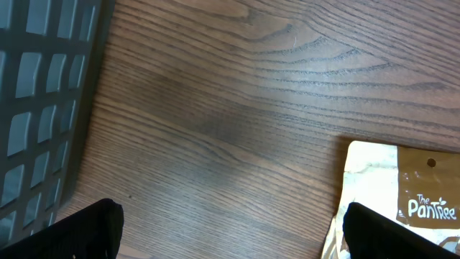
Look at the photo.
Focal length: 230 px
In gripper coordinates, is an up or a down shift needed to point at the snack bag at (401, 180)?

Move down.

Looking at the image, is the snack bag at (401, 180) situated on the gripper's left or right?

Hmm, right.

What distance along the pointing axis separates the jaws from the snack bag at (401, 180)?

About 4.1 in, forward only.

